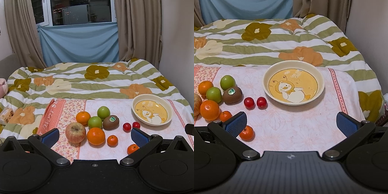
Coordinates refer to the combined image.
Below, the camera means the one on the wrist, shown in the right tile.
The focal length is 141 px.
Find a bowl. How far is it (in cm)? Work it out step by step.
Location: (270, 92)
Opposite edges: (262, 84), (324, 81)
Size in the image = sqrt((324 - 262)^2 + (84 - 81)^2) = 62 px
Physical size: about 19.5 cm
Depth = focal length * physical size / size in the image = 141 * 19.5 / 62 = 44.3 cm
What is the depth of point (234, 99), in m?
0.392
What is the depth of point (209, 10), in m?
1.355
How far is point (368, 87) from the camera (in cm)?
68.0
